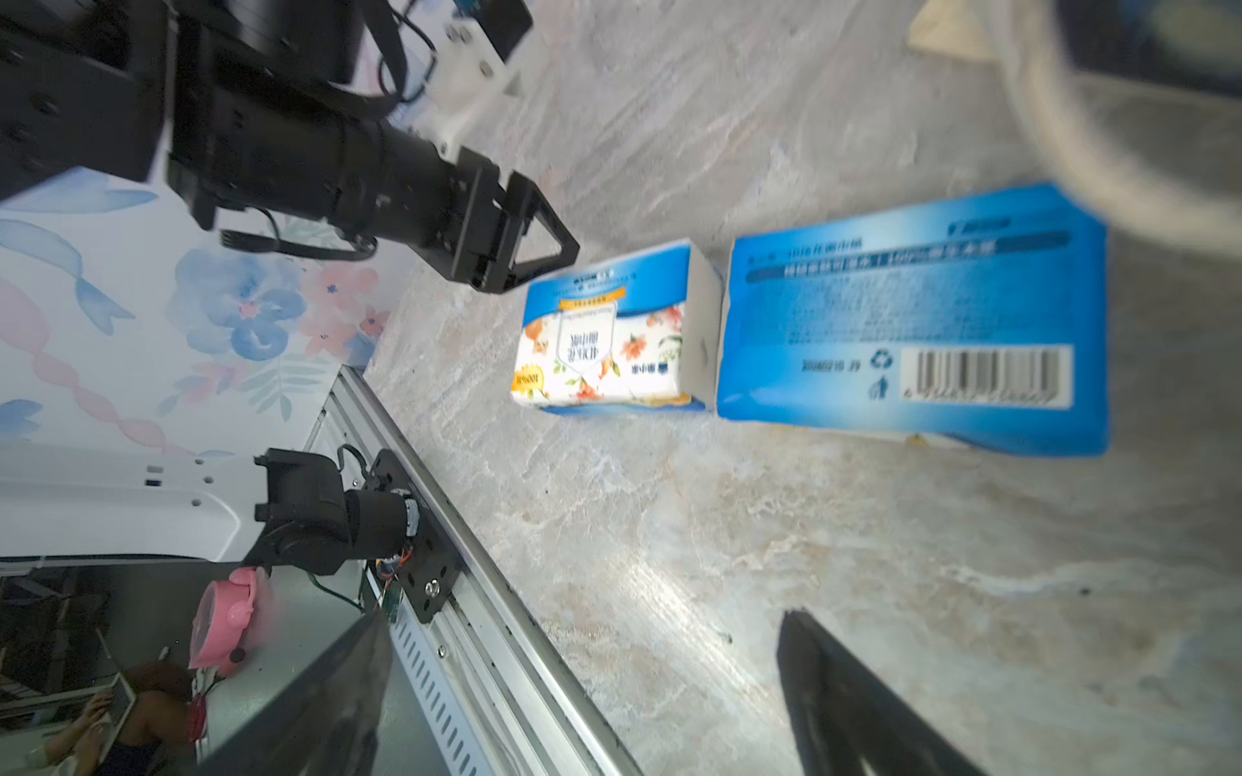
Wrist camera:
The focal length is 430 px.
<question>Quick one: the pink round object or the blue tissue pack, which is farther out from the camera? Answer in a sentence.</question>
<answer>That's the pink round object.</answer>
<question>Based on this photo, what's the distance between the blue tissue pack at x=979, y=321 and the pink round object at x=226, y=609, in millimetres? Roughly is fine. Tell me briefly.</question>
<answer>Estimated: 871mm.</answer>
